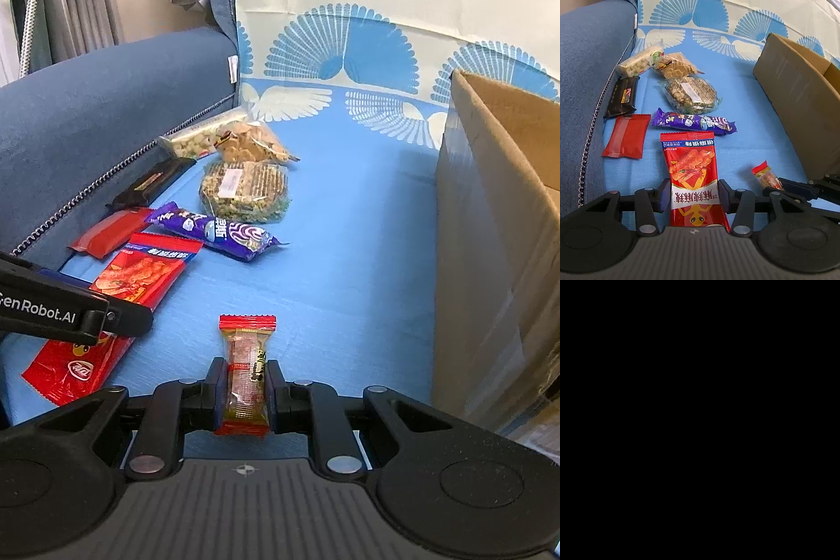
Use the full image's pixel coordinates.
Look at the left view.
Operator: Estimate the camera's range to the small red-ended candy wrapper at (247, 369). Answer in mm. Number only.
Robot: 140
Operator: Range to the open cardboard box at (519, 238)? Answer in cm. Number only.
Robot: 9.3
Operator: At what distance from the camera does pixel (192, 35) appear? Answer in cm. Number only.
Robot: 45.1
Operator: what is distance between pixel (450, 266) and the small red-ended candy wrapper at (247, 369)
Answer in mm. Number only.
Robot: 145
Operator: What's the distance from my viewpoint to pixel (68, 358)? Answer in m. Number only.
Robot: 0.161
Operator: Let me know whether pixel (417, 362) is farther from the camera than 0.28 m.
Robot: no
